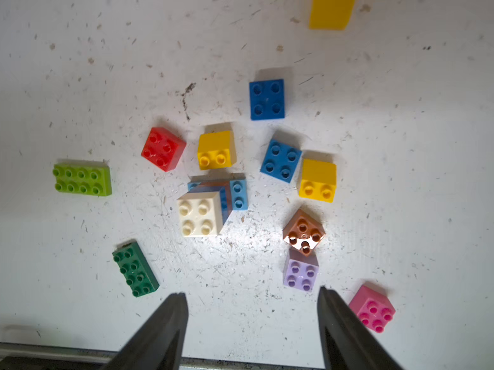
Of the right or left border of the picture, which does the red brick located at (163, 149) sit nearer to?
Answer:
left
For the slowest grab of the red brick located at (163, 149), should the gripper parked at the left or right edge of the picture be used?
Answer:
right
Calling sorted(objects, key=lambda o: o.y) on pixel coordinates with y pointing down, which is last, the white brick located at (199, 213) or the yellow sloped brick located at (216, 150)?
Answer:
the white brick
